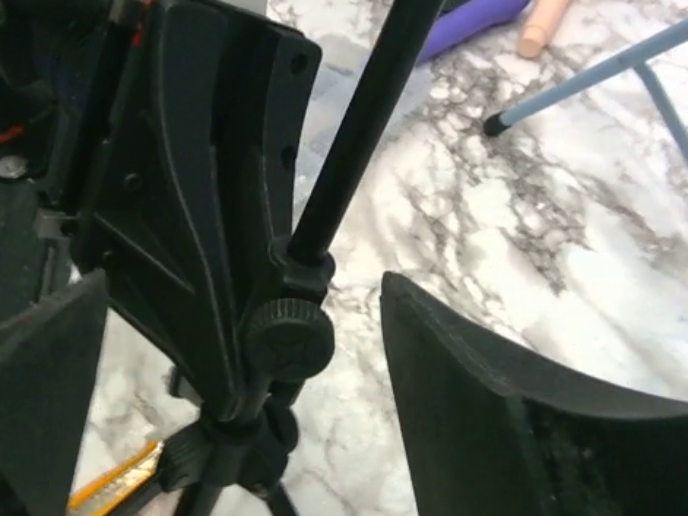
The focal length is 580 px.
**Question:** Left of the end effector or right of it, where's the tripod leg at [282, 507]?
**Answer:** right

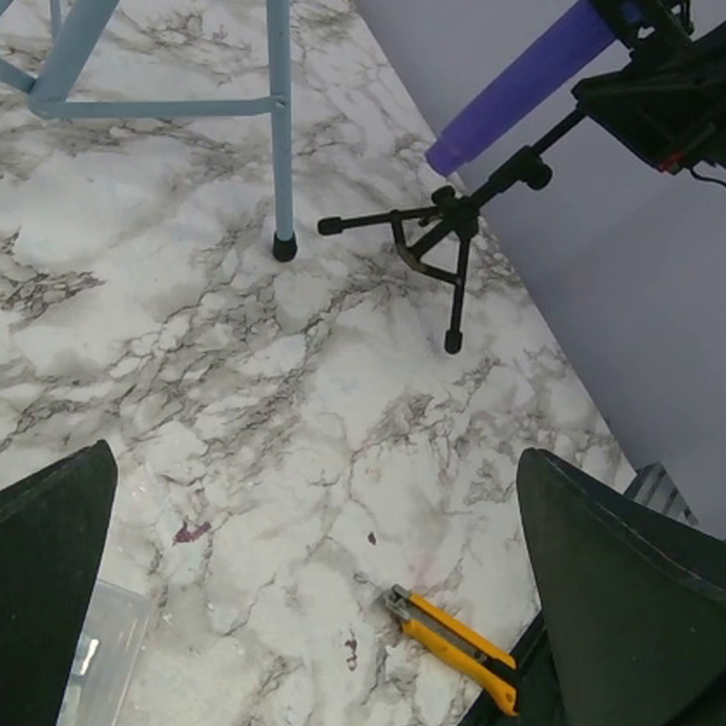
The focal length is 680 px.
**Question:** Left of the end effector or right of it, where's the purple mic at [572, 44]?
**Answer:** right

